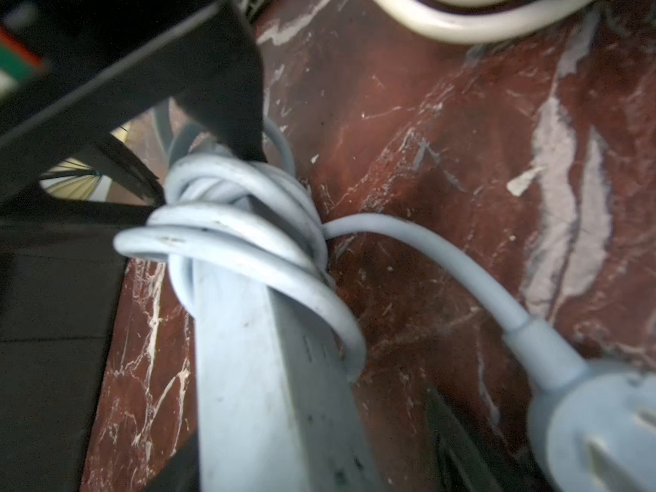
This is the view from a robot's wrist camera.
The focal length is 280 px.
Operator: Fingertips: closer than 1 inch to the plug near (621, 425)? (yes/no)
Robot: no
